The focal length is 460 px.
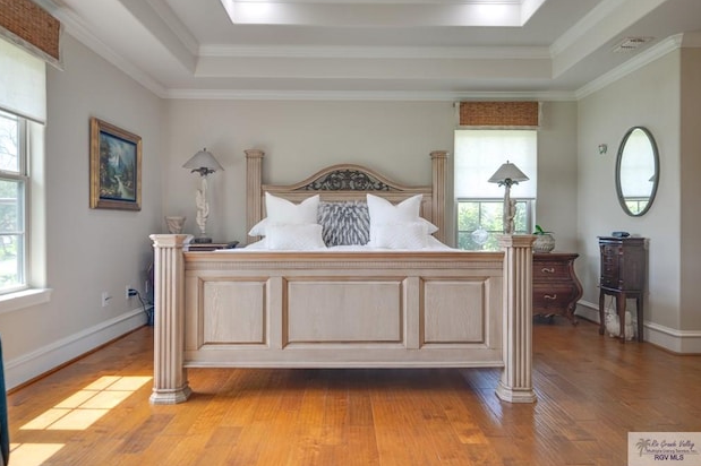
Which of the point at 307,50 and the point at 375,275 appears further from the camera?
the point at 307,50

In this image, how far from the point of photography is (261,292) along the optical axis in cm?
268

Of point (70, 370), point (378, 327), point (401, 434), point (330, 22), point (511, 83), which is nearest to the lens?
point (401, 434)

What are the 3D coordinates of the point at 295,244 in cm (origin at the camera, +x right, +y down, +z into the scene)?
(-46, 10, 379)

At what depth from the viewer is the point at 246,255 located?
2.66m

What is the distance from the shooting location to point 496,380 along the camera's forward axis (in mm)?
3014

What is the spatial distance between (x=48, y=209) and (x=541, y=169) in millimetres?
4847

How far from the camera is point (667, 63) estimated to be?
382cm

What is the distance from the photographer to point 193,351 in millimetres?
2668

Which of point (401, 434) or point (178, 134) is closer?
point (401, 434)

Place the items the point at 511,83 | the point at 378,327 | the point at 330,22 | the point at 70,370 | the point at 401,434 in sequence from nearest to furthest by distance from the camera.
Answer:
1. the point at 401,434
2. the point at 378,327
3. the point at 70,370
4. the point at 330,22
5. the point at 511,83

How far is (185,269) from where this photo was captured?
266cm

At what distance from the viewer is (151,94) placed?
4.84 m

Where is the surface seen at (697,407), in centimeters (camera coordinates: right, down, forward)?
(193, 98, 255)

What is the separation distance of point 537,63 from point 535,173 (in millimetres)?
1230

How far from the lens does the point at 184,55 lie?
4.28 meters

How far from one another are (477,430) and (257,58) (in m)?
3.92

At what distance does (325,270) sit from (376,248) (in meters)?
1.40

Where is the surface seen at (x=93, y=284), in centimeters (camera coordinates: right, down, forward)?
(-213, 43, 377)

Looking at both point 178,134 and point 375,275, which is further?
point 178,134

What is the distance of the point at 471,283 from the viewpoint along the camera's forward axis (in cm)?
272

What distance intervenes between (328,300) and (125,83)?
123 inches

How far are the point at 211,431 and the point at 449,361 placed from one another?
137 centimetres
